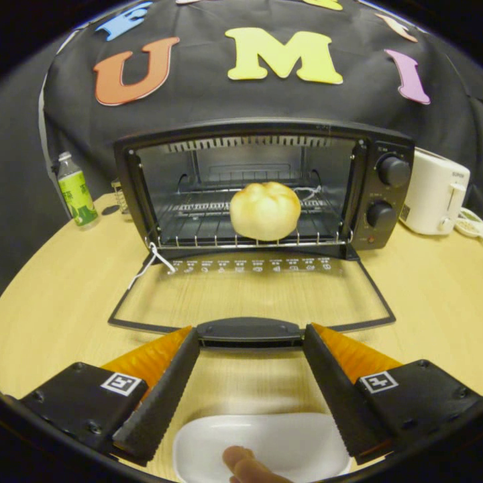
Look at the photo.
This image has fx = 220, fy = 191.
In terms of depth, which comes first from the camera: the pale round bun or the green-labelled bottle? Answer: the pale round bun
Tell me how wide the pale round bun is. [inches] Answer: Best guess: 2.7 in.
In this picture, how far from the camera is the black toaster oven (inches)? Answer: 6.7 in, roughly.
